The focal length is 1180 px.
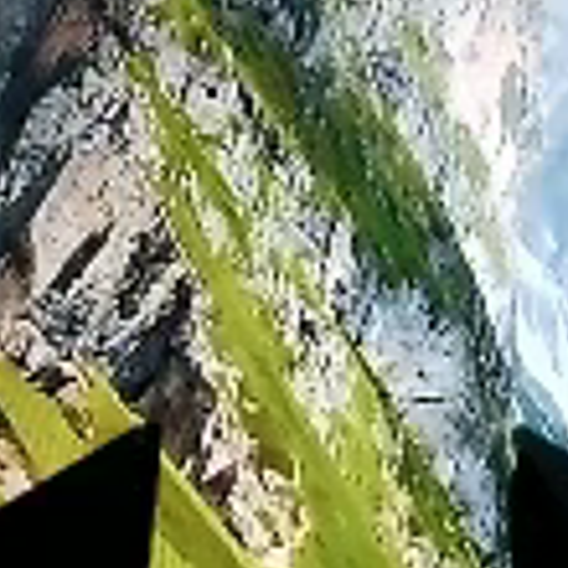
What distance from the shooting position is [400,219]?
49.9cm

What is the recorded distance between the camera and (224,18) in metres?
0.534

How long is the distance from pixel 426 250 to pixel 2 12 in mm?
228

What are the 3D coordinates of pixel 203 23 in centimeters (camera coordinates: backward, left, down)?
(-53.5, 3.6, -11.7)

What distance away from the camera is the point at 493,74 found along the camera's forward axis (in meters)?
0.507

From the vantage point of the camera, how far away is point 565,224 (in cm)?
49.0

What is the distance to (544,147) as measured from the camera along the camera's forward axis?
498 mm

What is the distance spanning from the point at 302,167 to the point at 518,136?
9.3cm

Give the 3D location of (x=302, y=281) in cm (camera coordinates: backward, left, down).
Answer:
(-49.6, -0.8, -0.1)

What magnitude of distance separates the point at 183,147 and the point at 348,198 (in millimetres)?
77

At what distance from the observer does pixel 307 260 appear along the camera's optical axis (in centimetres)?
50.0

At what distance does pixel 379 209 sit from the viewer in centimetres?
50.1

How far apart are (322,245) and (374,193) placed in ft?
0.102

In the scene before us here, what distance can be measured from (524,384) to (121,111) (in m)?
0.215

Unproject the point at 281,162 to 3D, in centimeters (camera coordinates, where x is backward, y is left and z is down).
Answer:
(-51.3, 0.1, -5.2)

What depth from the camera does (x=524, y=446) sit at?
158mm

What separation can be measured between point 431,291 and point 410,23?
0.397ft

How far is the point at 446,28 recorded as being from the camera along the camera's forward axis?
1.691ft
